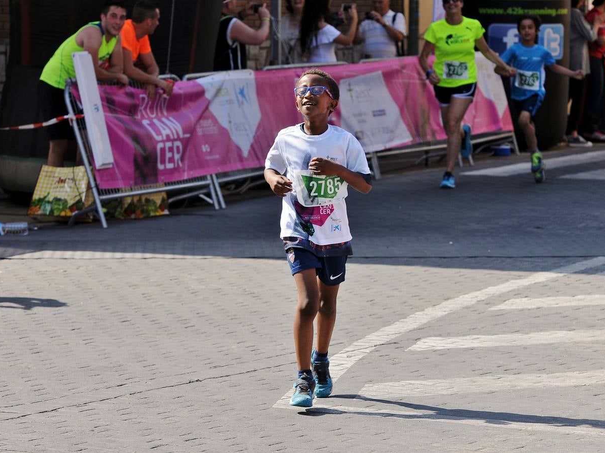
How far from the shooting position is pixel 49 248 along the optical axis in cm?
963

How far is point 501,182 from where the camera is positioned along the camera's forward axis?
13.5 m

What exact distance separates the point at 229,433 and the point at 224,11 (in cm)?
971

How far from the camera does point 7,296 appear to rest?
7897mm

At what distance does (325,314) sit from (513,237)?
474cm

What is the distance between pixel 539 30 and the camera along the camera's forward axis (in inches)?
632

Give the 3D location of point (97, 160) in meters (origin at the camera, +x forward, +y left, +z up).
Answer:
(10.71, 1.89, 0.61)

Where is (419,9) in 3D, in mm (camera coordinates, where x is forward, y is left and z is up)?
(18263, -1833, 3417)

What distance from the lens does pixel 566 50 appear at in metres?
17.0

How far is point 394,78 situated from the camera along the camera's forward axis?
1462cm

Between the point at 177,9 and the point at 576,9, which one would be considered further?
the point at 576,9

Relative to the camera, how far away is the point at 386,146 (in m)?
14.5

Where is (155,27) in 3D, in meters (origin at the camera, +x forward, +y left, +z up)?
(11.63, 1.48, 1.99)

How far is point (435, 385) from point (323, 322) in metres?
0.65

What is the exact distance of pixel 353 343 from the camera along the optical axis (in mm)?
6664

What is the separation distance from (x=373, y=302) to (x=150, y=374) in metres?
2.14

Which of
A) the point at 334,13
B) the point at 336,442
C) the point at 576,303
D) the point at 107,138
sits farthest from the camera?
the point at 334,13

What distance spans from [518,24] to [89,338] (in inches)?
353

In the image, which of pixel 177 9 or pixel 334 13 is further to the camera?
pixel 334 13

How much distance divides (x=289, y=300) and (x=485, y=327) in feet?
4.81

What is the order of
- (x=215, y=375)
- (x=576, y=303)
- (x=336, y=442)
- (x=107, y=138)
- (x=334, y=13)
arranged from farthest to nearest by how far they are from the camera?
(x=334, y=13) → (x=107, y=138) → (x=576, y=303) → (x=215, y=375) → (x=336, y=442)

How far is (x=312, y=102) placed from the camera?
5477 mm

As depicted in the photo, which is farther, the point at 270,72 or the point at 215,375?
the point at 270,72
